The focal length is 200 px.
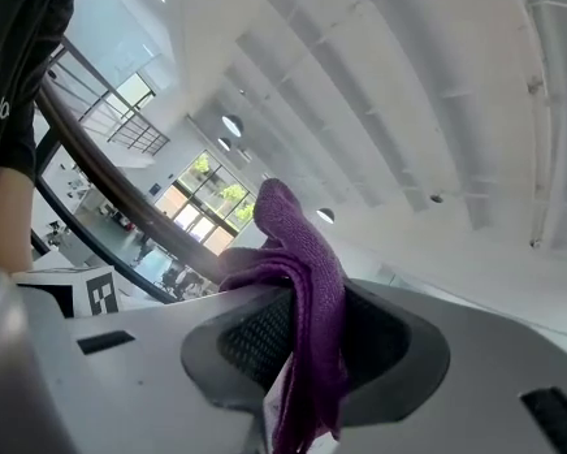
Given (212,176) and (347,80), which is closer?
(347,80)

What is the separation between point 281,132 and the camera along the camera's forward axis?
5329 millimetres

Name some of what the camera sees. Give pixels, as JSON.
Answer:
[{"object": "purple cloth", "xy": [317, 292]}]

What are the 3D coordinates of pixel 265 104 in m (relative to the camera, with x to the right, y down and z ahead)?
(-0.578, -3.244, 4.682)

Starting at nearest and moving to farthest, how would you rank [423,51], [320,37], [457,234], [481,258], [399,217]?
1. [423,51]
2. [320,37]
3. [481,258]
4. [457,234]
5. [399,217]

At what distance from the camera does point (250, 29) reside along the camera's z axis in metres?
2.893

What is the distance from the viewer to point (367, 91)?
2621mm

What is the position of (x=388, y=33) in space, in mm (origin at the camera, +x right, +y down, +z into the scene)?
(1139, -2205, 1359)

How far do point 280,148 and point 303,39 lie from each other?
12.694 ft

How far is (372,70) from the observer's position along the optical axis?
2.184 meters

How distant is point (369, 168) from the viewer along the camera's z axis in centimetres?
445.8

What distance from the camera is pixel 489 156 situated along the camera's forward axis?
5.763 feet

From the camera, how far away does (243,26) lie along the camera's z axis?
2.872 metres

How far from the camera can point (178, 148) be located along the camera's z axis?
6.761 metres

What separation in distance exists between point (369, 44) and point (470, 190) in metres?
2.974

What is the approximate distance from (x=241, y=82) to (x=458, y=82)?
5.204m

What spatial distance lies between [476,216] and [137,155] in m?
8.843

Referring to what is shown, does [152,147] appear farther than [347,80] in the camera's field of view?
Yes
